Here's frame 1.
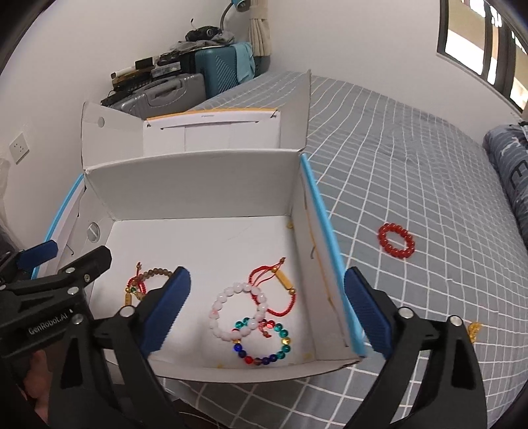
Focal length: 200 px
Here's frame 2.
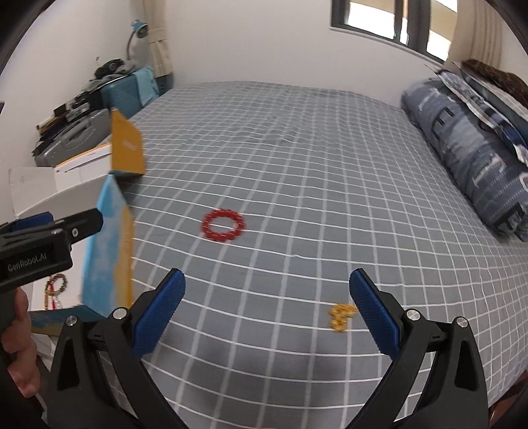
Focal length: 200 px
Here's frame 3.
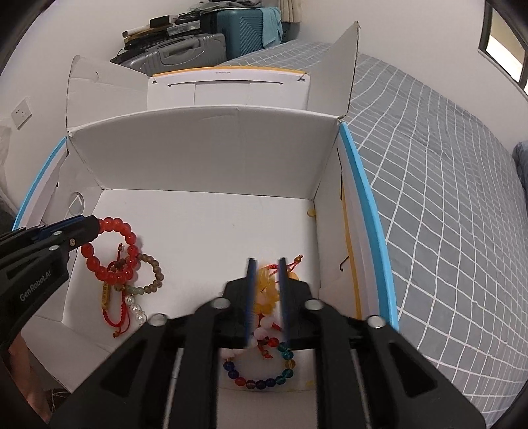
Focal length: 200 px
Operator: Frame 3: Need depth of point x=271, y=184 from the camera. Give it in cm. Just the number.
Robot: 23.8
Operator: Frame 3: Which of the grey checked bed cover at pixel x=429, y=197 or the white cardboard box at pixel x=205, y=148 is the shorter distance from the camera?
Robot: white cardboard box
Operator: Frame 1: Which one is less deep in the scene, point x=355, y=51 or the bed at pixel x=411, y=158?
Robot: bed at pixel x=411, y=158
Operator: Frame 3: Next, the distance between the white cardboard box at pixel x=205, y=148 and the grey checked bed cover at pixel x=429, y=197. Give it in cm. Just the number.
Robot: 37.0
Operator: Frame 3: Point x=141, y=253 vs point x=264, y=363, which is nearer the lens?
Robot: point x=264, y=363
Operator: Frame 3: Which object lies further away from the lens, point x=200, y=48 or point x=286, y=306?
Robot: point x=200, y=48
